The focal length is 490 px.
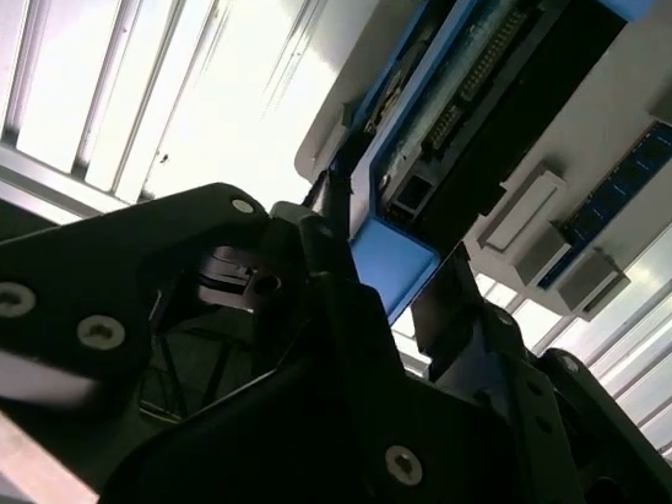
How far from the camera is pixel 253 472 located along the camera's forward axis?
63 millimetres

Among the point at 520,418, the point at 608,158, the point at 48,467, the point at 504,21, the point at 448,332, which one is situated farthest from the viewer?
the point at 608,158

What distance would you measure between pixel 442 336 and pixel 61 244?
8.8 centimetres

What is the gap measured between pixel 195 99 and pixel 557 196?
0.672 feet

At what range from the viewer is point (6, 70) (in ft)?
0.858

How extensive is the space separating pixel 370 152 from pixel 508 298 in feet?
0.689

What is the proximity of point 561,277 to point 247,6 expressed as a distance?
220 mm

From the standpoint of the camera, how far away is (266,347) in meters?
0.101

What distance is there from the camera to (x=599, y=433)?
0.098 m

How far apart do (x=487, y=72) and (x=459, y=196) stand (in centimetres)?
2.9

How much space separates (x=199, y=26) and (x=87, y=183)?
4.56 inches

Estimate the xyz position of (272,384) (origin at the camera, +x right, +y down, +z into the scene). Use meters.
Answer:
(-0.010, 0.021, 0.077)

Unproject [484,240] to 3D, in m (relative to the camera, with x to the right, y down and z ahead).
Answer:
(0.087, -0.006, 0.282)

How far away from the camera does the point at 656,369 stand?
0.344 meters

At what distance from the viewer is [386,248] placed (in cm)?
12.0

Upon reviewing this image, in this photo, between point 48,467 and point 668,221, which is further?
point 668,221

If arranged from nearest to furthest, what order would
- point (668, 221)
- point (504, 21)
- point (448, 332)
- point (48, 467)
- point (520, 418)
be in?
point (48, 467), point (520, 418), point (504, 21), point (448, 332), point (668, 221)

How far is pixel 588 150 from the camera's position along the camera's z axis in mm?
260

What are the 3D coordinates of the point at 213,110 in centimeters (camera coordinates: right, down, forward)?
(-6.6, -7.7, 26.8)

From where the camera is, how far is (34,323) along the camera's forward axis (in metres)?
0.062

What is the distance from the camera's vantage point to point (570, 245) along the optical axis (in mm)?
268

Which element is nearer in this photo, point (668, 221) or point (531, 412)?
point (531, 412)

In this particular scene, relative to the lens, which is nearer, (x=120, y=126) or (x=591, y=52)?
(x=591, y=52)
